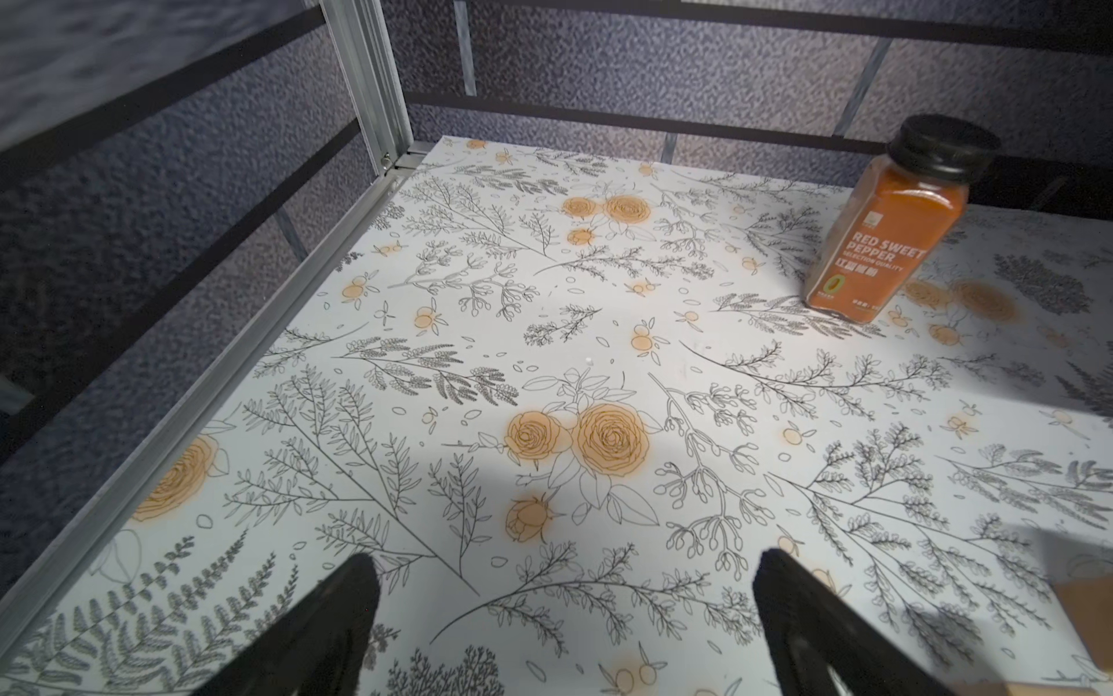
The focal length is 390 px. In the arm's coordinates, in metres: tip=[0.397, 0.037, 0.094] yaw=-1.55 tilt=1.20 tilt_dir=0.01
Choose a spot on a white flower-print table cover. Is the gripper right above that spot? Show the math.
White flower-print table cover: at (558, 407)
Where the gripper would land: (557, 625)
Offset right in the picture ≈ 0.000 m
Offset up in the picture ≈ 0.094 m
Picture right, in the arm's axes = (cos(yaw), sin(yaw)) = (cos(-1.55), sin(-1.55)) = (0.021, -1.000)
Picture up, in the arm's axes = (-sin(yaw), cos(yaw)) = (1.000, 0.021)
Move = offset right × picture right + offset up × picture up = 0.000 × (0.021, -1.000) + 0.094 × (1.000, 0.021) = (0.094, 0.002) m
Target = tip + move = (0.397, 0.037) + (0.094, 0.002) = (0.491, 0.039) m
Length of the move = √(0.094² + 0.002²) = 0.094 m
Lined up (within 0.02 m)? 0.094 ≥ 0.02, so no
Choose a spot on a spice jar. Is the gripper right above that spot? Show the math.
Spice jar: at (906, 204)
Where the gripper would land: (557, 625)
Offset right in the picture ≈ 0.178 m
Offset up in the picture ≈ 0.160 m
Picture right, in the arm's axes = (cos(yaw), sin(yaw)) = (cos(-1.55), sin(-1.55)) = (0.021, -1.000)
Picture up, in the arm's axes = (-sin(yaw), cos(yaw)) = (1.000, 0.021)
Move = offset right × picture right + offset up × picture up = 0.178 × (0.021, -1.000) + 0.160 × (1.000, 0.021) = (0.164, -0.175) m
Target = tip + move = (0.397, 0.037) + (0.164, -0.175) = (0.561, -0.138) m
Length of the move = √(0.164² + (-0.175)²) = 0.240 m
Lined up (within 0.02 m)? 0.240 ≥ 0.02, so no
